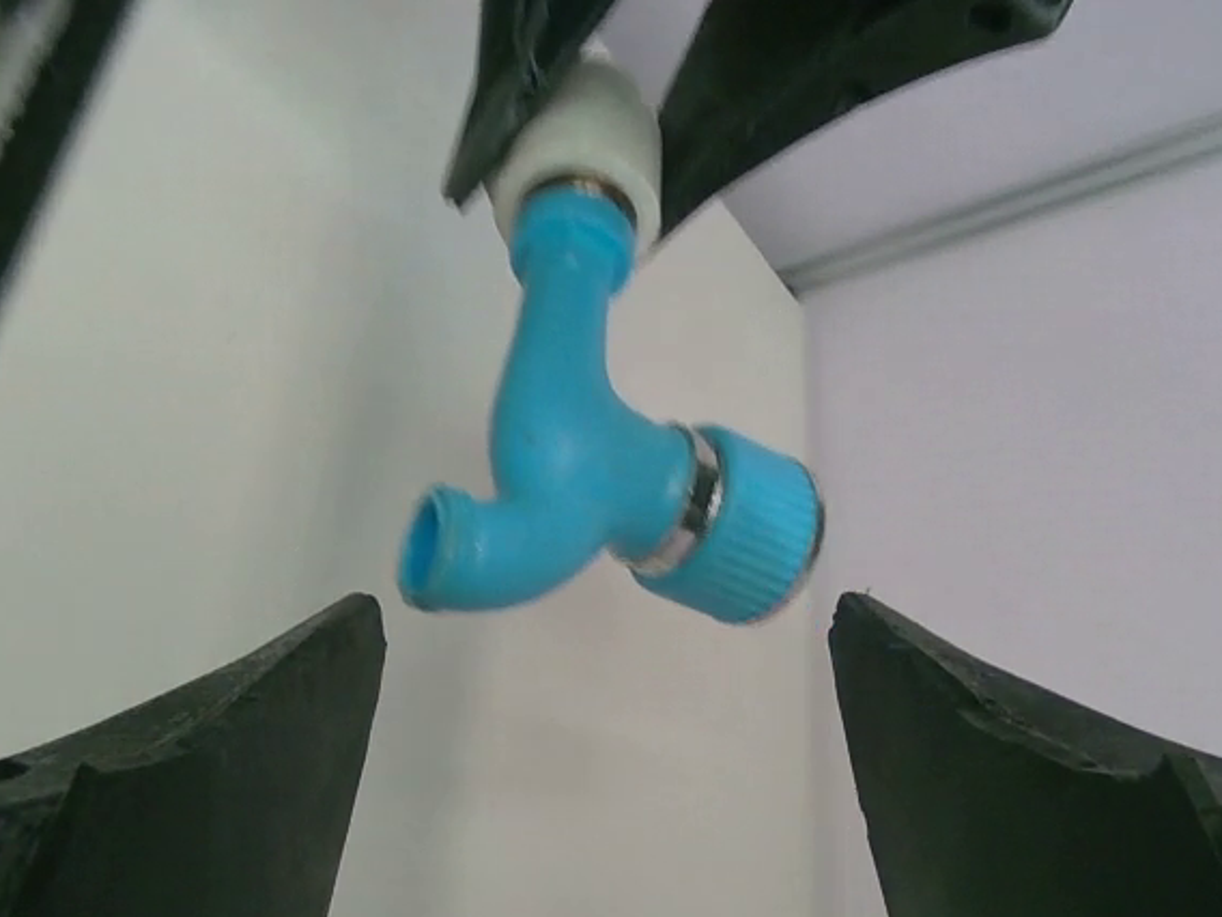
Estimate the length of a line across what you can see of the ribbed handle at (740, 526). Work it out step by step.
Real size ≈ 3.7 cm
Endpoints: (703, 612), (774, 452)
Size in the image = √((774 - 703)² + (612 - 452)²) = 175 px
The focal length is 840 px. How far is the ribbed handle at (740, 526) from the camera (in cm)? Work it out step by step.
Depth = focal length · real size / size in the image = 840 · 3.7 / 175 = 17.8 cm
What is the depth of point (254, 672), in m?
0.104
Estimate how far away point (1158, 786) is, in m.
0.068
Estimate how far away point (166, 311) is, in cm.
33.8
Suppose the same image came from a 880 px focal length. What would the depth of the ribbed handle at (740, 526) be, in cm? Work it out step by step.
Depth = focal length · real size / size in the image = 880 · 3.7 / 175 = 18.6 cm
